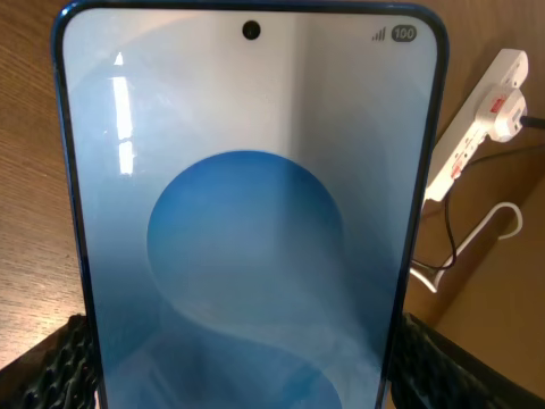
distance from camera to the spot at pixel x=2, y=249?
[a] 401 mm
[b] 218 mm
b

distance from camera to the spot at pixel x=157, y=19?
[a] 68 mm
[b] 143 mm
a

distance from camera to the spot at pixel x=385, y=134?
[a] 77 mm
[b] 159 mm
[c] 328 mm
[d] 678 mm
a

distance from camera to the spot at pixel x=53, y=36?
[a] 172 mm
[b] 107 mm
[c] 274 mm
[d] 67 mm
d

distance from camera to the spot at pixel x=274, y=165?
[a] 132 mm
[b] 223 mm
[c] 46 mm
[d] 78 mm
d

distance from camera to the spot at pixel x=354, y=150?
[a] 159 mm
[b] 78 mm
b

